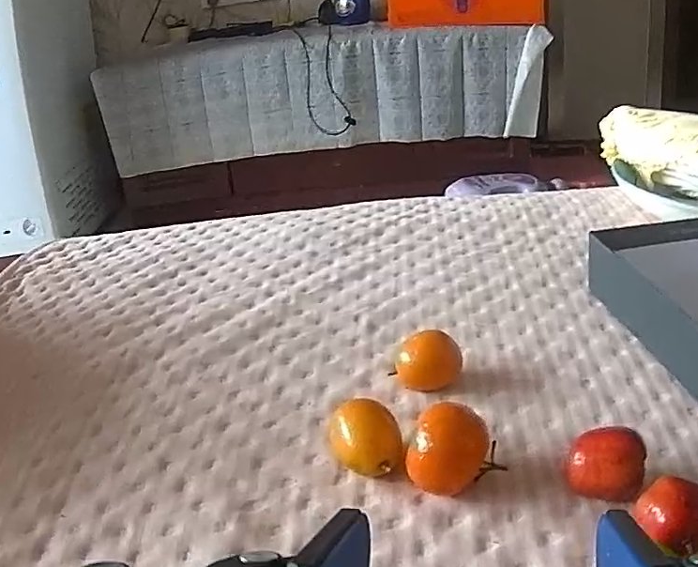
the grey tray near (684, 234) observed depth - 0.442 metres.
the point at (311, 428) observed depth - 0.353 metres.
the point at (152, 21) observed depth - 2.150 metres.
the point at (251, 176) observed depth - 1.939 metres.
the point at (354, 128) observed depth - 1.861 metres.
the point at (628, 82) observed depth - 2.141 metres.
